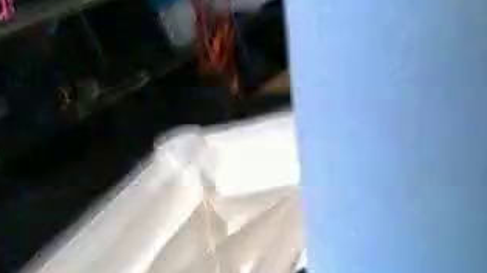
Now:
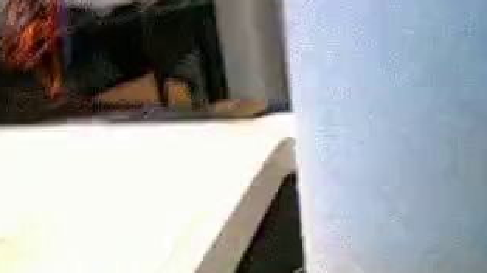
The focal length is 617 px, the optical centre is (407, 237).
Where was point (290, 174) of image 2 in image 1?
hidden
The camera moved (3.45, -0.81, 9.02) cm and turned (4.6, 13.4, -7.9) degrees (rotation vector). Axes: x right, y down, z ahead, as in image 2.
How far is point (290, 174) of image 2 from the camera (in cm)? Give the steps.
In image 1: hidden, so can't triangulate
Estimated depth ~ 50.3 cm
